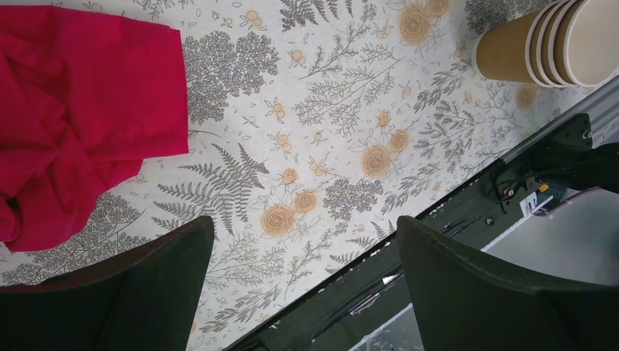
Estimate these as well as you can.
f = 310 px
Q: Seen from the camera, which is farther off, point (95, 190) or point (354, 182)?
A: point (354, 182)
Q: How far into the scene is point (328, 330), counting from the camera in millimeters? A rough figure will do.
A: 451
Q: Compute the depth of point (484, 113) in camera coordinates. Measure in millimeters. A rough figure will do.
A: 446
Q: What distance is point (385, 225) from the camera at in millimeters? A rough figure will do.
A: 440
